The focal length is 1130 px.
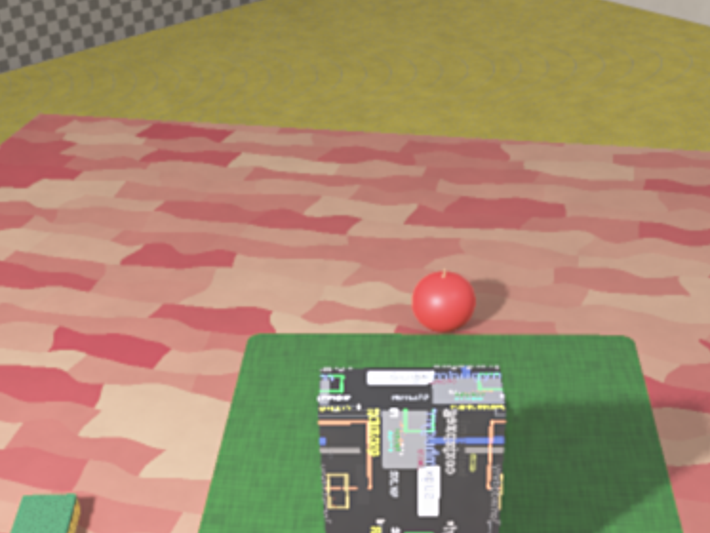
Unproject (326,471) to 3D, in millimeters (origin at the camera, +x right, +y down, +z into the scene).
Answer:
(-22, 165, 905)

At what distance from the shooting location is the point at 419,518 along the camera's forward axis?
0.927 metres

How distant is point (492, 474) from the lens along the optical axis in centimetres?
90.3

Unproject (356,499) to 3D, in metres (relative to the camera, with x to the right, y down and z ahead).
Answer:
(0.002, 0.191, 0.919)

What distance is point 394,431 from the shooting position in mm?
884

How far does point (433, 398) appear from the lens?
34.84 inches

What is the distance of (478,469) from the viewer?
35.44 inches

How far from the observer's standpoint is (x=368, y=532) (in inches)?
36.85

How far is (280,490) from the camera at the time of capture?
111.7 centimetres

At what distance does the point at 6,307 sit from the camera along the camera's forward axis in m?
1.454

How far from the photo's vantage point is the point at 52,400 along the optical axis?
4.149ft
